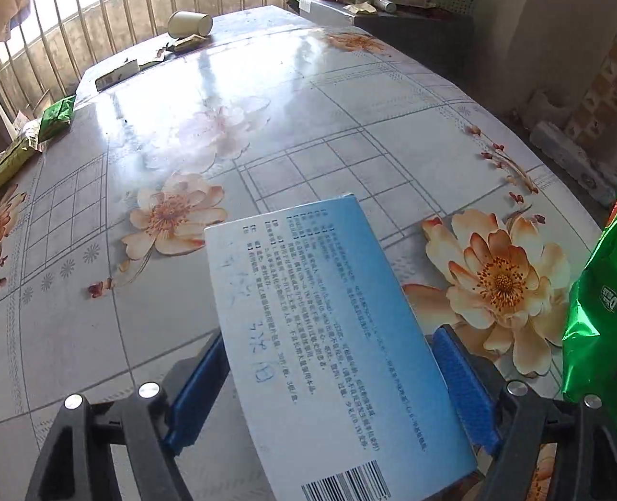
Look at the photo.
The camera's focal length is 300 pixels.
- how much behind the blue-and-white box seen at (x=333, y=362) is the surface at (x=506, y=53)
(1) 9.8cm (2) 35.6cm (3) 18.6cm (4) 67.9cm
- 4
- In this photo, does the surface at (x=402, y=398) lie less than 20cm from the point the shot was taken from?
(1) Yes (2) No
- 1
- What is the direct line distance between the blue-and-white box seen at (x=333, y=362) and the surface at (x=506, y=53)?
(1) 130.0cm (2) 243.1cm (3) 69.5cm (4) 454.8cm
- 1
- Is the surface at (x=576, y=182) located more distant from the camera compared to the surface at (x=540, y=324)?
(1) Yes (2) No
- 1
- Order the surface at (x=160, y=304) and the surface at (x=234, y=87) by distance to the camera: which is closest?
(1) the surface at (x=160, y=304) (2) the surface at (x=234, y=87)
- 1
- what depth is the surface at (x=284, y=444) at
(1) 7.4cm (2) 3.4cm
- 1
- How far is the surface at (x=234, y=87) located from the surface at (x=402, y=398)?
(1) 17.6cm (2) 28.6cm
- 2
